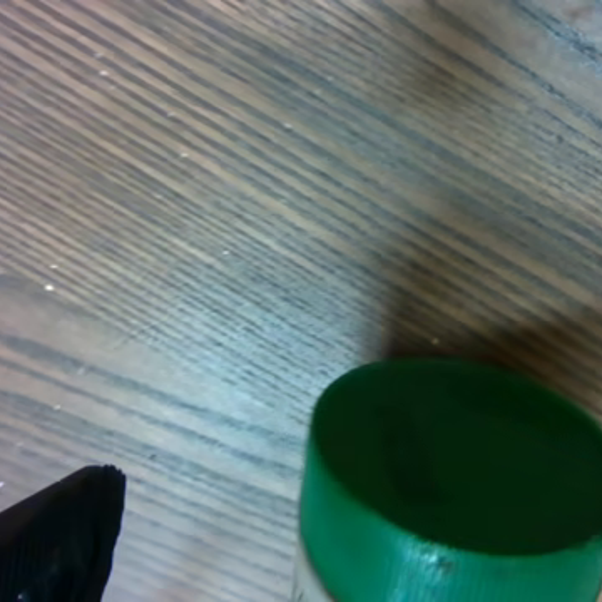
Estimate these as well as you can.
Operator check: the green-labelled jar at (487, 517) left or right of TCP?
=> right
